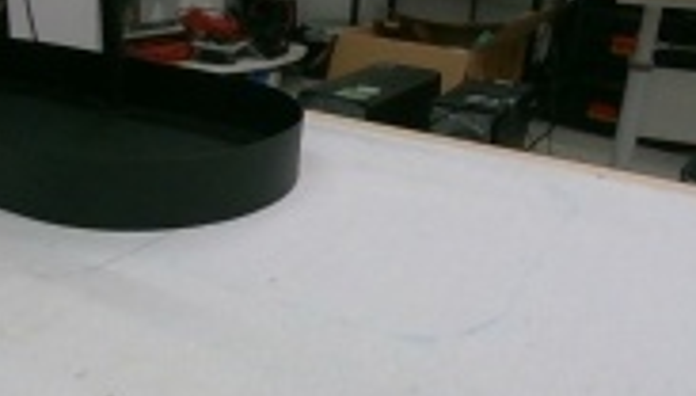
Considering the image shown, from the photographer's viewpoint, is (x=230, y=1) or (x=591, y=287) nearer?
(x=591, y=287)

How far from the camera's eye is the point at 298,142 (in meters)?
0.370

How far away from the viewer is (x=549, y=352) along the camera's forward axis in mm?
265

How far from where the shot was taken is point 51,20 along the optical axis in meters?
1.803

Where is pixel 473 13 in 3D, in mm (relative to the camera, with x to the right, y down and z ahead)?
(463, -697, 3242)

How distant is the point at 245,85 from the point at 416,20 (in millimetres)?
2729

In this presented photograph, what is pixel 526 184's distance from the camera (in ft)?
1.331

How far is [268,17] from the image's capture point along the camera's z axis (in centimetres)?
335.0

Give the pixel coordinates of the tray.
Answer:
(39,154)

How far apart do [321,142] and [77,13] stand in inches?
62.66

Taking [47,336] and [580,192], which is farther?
[580,192]

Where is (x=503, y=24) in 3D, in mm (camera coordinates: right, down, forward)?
(531, -601, 2994)

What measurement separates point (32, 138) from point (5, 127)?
0.028m

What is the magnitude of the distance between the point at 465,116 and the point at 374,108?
0.666 feet

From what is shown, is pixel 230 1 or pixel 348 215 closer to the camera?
pixel 348 215

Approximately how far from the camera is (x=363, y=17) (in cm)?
344.6

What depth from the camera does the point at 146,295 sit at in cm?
27.4

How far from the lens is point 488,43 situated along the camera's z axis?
2.653 m
